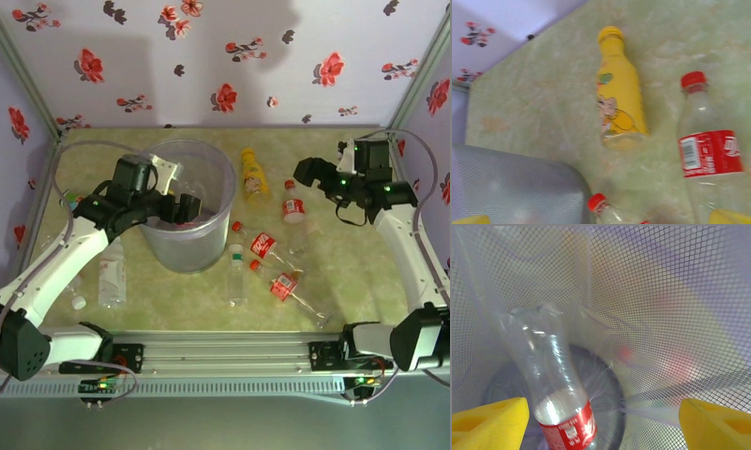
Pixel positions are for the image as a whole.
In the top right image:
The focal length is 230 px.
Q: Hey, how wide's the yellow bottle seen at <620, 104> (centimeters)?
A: 6.2 cm.
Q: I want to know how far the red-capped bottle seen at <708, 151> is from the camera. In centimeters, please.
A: 24.1 cm.
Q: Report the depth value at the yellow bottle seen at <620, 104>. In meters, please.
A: 0.308 m.
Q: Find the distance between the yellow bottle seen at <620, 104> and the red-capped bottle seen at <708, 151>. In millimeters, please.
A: 124 mm.
